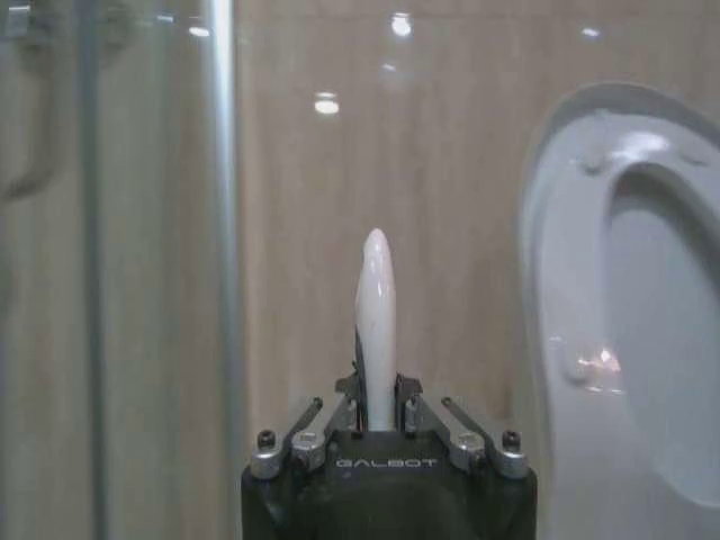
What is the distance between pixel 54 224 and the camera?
0.612m

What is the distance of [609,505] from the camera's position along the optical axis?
14.69 inches

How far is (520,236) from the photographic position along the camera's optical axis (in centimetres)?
41.3

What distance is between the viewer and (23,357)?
606 mm

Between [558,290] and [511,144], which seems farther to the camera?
[511,144]

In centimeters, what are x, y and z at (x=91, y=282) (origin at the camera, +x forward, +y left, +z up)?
(60.9, 46.8, -0.6)

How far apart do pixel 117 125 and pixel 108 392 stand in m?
0.337

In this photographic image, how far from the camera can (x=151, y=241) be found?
0.606 m

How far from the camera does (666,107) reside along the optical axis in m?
0.462

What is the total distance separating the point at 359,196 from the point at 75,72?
1.669 ft

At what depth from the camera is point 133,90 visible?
0.614m

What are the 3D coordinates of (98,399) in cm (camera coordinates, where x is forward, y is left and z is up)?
(59.9, 44.9, -15.2)

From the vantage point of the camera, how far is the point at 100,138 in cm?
61.2

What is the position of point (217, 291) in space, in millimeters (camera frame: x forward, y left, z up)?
(630, 260, -18)

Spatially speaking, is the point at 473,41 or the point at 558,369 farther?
the point at 473,41

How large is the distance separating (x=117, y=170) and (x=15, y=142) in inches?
6.85

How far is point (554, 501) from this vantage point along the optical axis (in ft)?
1.201

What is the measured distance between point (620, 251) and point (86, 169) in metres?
0.818

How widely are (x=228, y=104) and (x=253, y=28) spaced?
119 mm

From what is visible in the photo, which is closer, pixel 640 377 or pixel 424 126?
pixel 640 377

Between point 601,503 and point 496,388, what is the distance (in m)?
0.325
